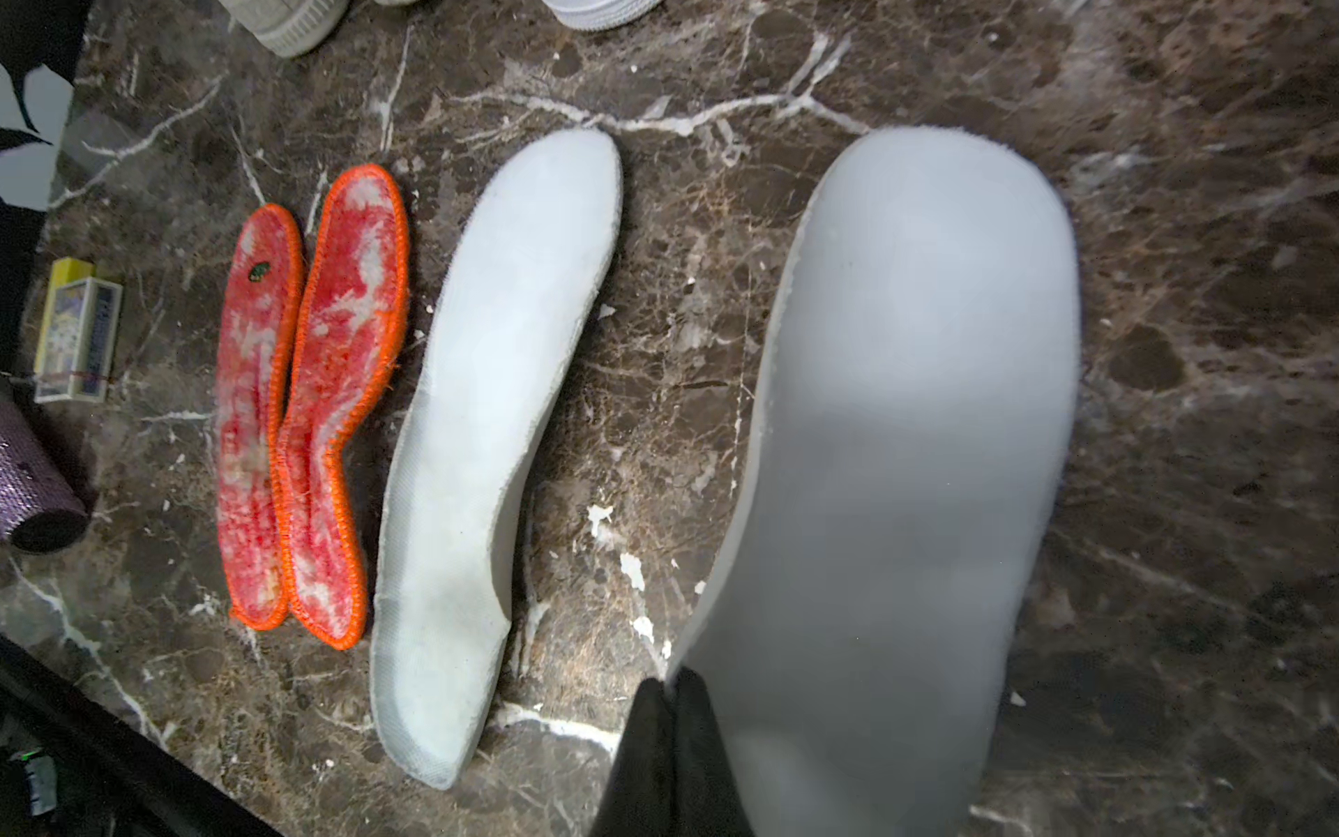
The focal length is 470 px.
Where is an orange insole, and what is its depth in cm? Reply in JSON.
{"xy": [262, 294], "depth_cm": 27.6}
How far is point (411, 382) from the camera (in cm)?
23.9
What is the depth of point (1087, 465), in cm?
13.2
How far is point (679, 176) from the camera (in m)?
0.193
